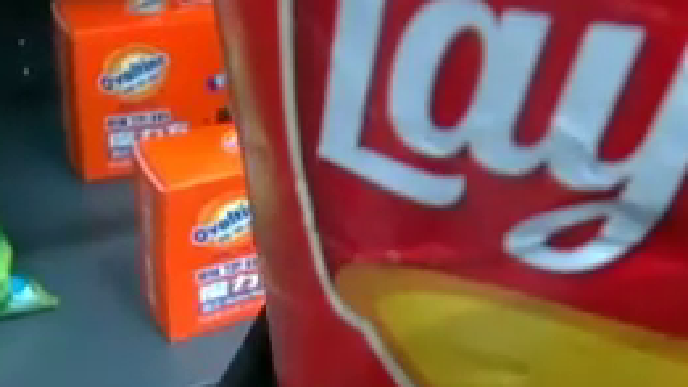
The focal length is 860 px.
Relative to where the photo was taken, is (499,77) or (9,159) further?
(9,159)

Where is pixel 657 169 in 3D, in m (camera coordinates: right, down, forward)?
(0.017, -0.001, 0.046)

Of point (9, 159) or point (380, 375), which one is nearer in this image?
point (380, 375)

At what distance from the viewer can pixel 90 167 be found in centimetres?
53.5

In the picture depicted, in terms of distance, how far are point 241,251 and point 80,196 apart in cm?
13.9

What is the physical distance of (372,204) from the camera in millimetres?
54

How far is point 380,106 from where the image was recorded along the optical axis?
0.05 m

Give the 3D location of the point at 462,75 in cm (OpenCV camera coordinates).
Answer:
(0.6, -0.6, 4.8)

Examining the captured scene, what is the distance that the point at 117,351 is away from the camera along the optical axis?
0.44 m

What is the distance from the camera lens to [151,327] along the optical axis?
456 millimetres

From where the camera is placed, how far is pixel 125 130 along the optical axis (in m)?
0.53

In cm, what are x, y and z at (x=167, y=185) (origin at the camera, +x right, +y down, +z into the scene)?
(-7.6, -0.3, 39.8)

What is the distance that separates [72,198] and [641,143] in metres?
0.51

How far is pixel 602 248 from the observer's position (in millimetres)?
49

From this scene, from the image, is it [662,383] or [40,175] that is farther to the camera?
[40,175]

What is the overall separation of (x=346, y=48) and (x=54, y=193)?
0.51 m

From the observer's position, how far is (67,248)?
495mm

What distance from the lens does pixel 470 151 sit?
4.9 centimetres

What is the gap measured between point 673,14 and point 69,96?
50.3 cm

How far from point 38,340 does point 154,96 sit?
6.16 inches
